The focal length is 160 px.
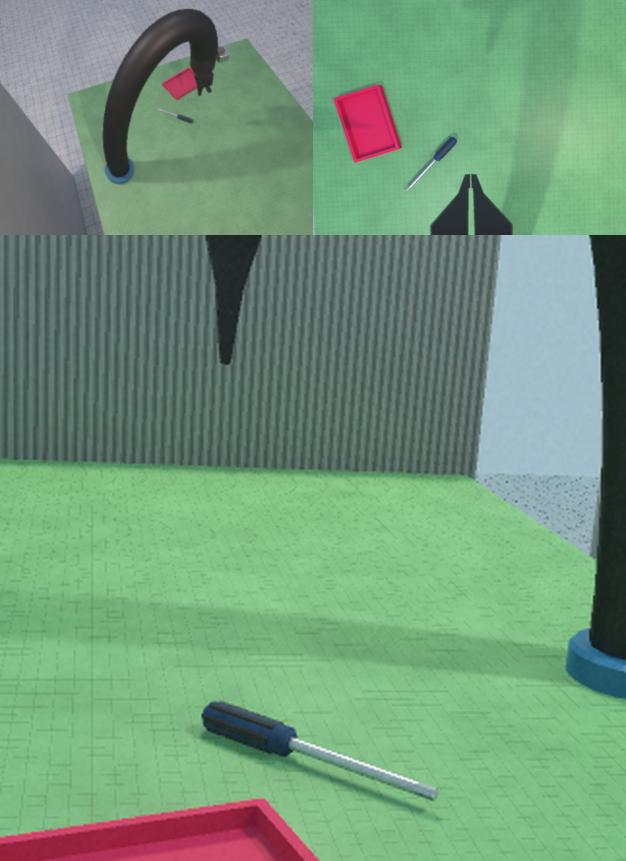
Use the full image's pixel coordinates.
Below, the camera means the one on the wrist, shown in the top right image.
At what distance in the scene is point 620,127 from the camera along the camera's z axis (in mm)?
320

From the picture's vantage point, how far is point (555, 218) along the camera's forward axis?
32.2 centimetres

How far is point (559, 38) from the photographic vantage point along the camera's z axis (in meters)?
0.314

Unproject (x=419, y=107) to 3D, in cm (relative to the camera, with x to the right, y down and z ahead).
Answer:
(-10.0, -1.9, 31.2)

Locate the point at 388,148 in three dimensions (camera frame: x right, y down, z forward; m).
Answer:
(-0.161, 0.062, 0.309)

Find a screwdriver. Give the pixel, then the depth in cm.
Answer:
(437, 157), 29.8 cm

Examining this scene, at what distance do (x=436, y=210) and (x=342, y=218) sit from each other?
0.188m

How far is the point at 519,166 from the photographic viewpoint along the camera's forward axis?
31.8cm

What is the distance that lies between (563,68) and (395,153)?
1.247ft

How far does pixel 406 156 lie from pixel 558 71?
0.350 meters

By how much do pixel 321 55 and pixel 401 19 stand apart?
0.171 metres

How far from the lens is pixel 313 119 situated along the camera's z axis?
0.309 metres

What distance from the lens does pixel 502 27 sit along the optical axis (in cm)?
31.2

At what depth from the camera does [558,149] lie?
319 millimetres

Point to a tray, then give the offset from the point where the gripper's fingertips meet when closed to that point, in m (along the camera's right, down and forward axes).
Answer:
(368, 123), offset (-0.201, -0.036, 0.183)

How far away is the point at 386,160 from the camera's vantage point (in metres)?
0.313
